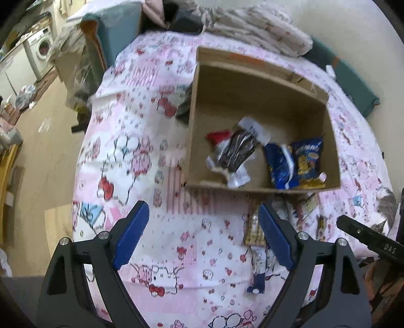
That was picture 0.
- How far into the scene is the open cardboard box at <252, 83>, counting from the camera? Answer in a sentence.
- The distance from the camera to the open cardboard box at <252, 83> comes out to 238 mm.
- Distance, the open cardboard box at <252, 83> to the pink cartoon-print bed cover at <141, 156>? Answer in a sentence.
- The estimated distance from the pink cartoon-print bed cover at <141, 156> to the open cardboard box at <252, 83> is 237 mm.
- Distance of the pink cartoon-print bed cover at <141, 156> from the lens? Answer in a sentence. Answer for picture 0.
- The z-distance from the camera to the pink cartoon-print bed cover at <141, 156> is 267 mm.
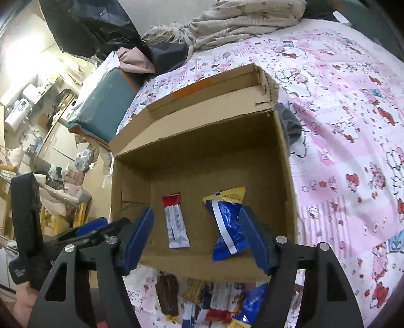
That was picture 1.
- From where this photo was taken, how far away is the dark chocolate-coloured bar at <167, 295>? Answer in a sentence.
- Relative to the camera, the dark chocolate-coloured bar at <167, 295> sits at a depth of 219 mm.
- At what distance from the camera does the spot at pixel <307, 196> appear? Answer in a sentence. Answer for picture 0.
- The camera sees the spot at pixel <307, 196> at a depth of 260 mm.
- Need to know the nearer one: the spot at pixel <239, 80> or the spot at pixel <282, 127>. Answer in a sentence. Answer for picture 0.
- Between the spot at pixel <239, 80> and the spot at pixel <282, 127>, the one more in the foreground is the spot at pixel <239, 80>.
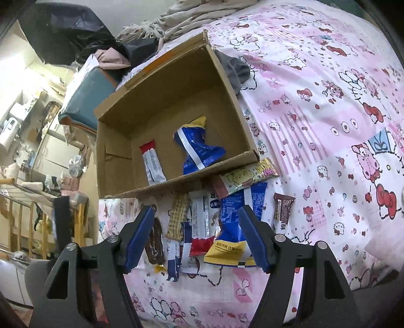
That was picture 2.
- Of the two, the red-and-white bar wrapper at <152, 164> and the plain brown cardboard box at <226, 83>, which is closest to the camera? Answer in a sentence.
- When the red-and-white bar wrapper at <152, 164> and the plain brown cardboard box at <226, 83> are compared by distance to the camera, the closer is the plain brown cardboard box.
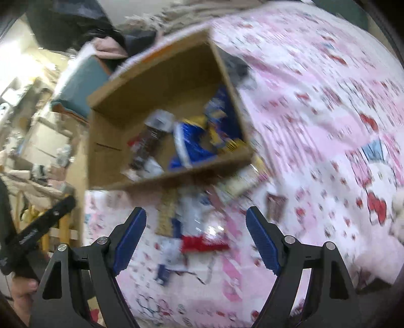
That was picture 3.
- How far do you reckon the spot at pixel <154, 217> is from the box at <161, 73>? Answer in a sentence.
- The distance of the spot at pixel <154, 217> from the box at <161, 73> is about 259 mm.
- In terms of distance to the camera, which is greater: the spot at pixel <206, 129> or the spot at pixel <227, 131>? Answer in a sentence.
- As for the spot at pixel <206, 129> and the spot at pixel <227, 131>, the farther away is the spot at pixel <206, 129>.
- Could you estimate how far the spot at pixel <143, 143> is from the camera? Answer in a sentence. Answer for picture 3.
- The estimated depth of the spot at pixel <143, 143> from the camera is 294 mm.
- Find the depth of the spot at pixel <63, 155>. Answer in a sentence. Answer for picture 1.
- The spot at pixel <63, 155> sits 1758 mm from the camera.
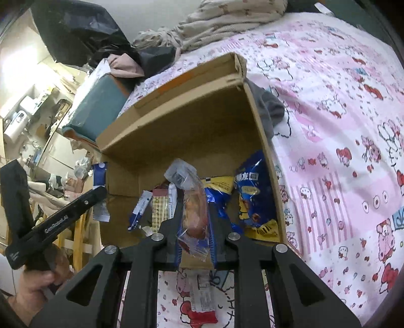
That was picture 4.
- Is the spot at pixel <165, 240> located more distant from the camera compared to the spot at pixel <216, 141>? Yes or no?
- No.
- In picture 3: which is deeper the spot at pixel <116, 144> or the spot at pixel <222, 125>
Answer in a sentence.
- Ranking the spot at pixel <116, 144> and the spot at pixel <222, 125> by depth, the farther comes out as the spot at pixel <116, 144>.
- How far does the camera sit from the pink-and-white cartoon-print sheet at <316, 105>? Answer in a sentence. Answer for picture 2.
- The estimated depth of the pink-and-white cartoon-print sheet at <316, 105> from the camera is 182 mm.
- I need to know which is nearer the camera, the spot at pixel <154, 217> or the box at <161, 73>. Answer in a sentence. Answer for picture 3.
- In the depth comparison of the spot at pixel <154, 217> and the box at <161, 73>, the closer one is the box at <161, 73>.
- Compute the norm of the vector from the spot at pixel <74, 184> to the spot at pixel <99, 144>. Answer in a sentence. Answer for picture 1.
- The spot at pixel <99, 144> lies at a distance from the spot at pixel <74, 184> of about 1891 mm.
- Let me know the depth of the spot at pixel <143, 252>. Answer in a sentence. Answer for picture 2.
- The spot at pixel <143, 252> lies at roughly 268 mm from the camera.
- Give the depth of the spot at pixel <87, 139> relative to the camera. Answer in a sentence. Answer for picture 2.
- The camera is separated from the spot at pixel <87, 139> by 797 mm.
